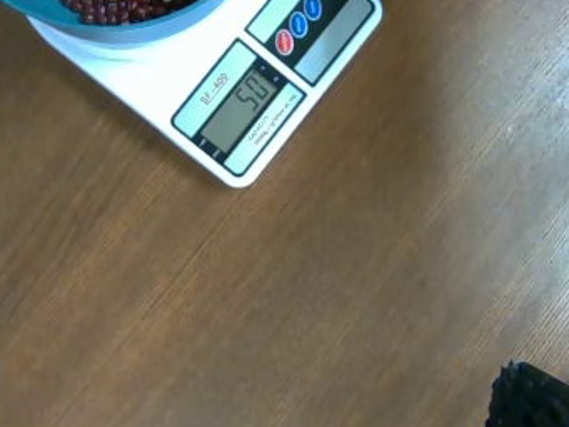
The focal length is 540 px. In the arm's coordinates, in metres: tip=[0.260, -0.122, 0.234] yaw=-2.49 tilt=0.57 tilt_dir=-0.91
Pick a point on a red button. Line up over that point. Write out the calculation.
Red button: pixel (284, 42)
Spot straight below the gripper: (248, 296)
Offset right in the picture ≈ 0.020 m
Offset up in the picture ≈ 0.156 m
Picture right, in the arm's axes = (cos(yaw), sin(yaw)) = (cos(-2.49), sin(-2.49)) = (-0.795, -0.606)
Picture up, in the arm's axes = (-sin(yaw), cos(yaw)) = (0.606, -0.795)
Move = offset right × picture right + offset up × picture up = 0.020 × (-0.795, -0.606) + 0.156 × (0.606, -0.795) = (0.079, -0.136) m
New position = tip + move = (0.260, -0.122) + (0.079, -0.136) = (0.339, -0.258) m
Distance to move = √(0.079² + (-0.136)²) = 0.157 m
Lined up before moving (within 0.02 m)? 0.157 ≥ 0.02, so no
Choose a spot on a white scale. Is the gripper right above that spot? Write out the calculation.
White scale: pixel (224, 84)
Spot straight below the gripper: (248, 296)
Offset right in the picture ≈ -0.017 m
Offset up in the picture ≈ 0.128 m
Picture right, in the arm's axes = (cos(yaw), sin(yaw)) = (cos(-2.49), sin(-2.49)) = (-0.795, -0.606)
Picture up, in the arm's axes = (-sin(yaw), cos(yaw)) = (0.606, -0.795)
Move = offset right × picture right + offset up × picture up = -0.017 × (-0.795, -0.606) + 0.128 × (0.606, -0.795) = (0.091, -0.091) m
New position = tip + move = (0.260, -0.122) + (0.091, -0.091) = (0.351, -0.213) m
Distance to move = √(0.091² + (-0.091)²) = 0.129 m
Lined up (within 0.02 m)? 0.129 ≥ 0.02, so no
